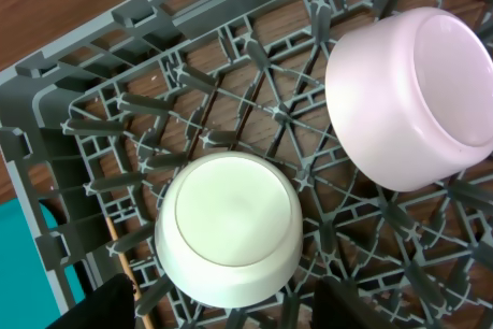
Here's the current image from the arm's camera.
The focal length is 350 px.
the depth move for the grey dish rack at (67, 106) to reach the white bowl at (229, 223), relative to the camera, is closer
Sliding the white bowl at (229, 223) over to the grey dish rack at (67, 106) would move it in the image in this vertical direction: up.
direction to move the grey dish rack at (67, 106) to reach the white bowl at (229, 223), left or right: right
